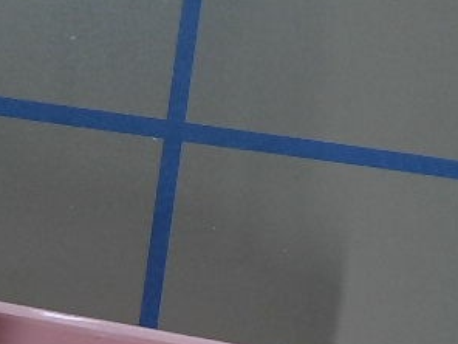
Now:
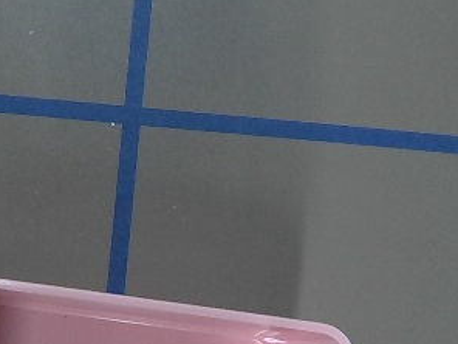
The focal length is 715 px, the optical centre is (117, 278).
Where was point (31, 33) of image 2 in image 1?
[72, 39]
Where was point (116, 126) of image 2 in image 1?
[157, 140]
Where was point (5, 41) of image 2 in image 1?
[44, 46]
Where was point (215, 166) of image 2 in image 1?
[258, 188]
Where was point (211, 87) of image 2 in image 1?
[257, 105]
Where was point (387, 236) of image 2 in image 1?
[431, 267]
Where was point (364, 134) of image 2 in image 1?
[413, 160]
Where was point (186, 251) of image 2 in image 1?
[224, 275]
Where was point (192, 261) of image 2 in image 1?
[230, 285]
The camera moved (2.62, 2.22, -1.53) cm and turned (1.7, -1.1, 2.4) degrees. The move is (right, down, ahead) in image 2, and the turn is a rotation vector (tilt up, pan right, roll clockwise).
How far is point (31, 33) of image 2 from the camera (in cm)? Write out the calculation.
In image 1: (72, 39)
Lens distortion: small
Without the rotation = (72, 39) rotated by (-1.7, 1.1, -2.4) degrees = (77, 64)
Parallax in x = 77 − 31 = 46 px
Pixels from centre = 77 − 117 = -40 px
Depth = (focal length × move right − pixels from centre × move ahead) / parallax = (715 × 2.62 − (-40) × (-1.53)) / 46 = (1873.3 − 61.2) / 46 = 1812.1 / 46 = 39.4 cm
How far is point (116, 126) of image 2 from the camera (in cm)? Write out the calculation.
In image 1: (157, 140)
Lens distortion: small
Without the rotation = (157, 140) rotated by (-1.7, 1.1, -2.4) degrees = (165, 160)
Parallax in x = 165 − 116 = 49 px
Pixels from centre = 165 − 117 = 48 px
Depth = (focal length × move right − pixels from centre × move ahead) / parallax = (715 × 2.62 − 48 × (-1.53)) / 49 = (1873.3 − (-73.44)) / 49 = 1946.74 / 49 = 39.7 cm
